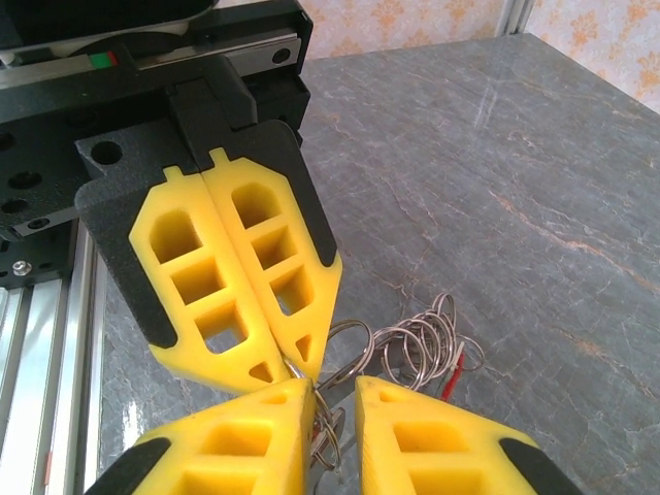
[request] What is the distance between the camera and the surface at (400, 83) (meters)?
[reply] 0.589 m
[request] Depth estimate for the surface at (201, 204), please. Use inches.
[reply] 3.8 in
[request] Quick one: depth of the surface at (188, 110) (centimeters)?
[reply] 9.7 cm
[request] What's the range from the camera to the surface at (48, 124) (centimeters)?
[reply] 8.8 cm
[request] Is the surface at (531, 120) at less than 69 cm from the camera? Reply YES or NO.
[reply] YES
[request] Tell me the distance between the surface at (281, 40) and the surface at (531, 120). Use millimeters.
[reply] 504 mm
